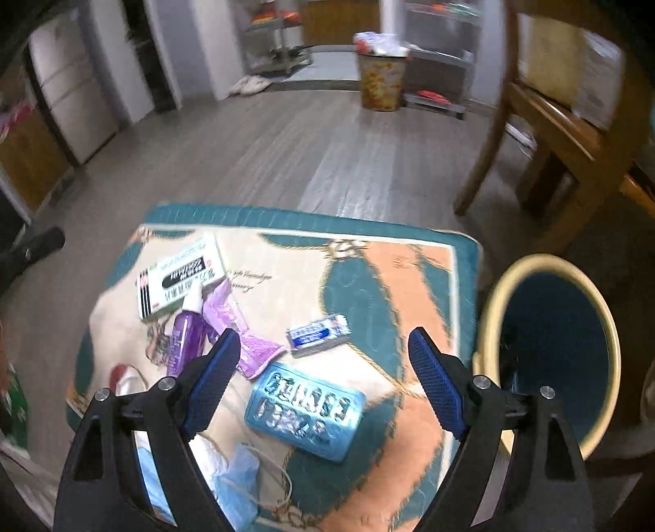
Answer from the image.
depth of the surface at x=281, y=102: 114.9cm
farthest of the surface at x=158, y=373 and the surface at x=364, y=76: the surface at x=364, y=76
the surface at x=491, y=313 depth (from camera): 19.9cm
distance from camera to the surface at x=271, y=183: 73.5cm
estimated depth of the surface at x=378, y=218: 62.6cm
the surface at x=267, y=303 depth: 26.3cm
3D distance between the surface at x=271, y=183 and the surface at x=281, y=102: 77.1cm
